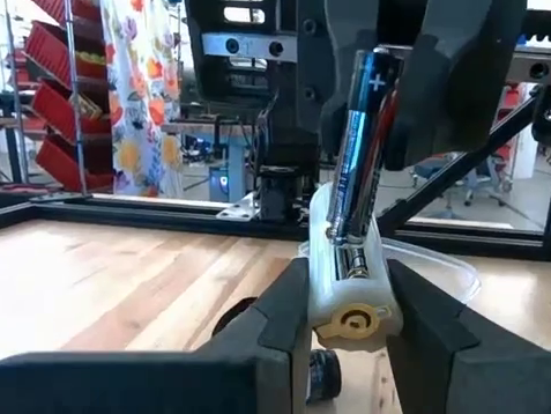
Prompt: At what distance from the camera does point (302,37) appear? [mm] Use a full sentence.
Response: The depth of point (302,37) is 159 mm.

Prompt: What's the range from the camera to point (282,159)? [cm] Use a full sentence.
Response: In this image, the depth of point (282,159) is roughly 48.1 cm.

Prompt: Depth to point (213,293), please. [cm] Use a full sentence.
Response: From the lens, point (213,293) is about 35.5 cm away.

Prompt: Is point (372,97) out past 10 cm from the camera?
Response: nope

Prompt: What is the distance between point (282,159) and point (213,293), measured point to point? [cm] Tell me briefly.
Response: Straight-line distance, point (282,159) to point (213,293): 20.1 cm.

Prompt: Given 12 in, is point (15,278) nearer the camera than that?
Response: nope

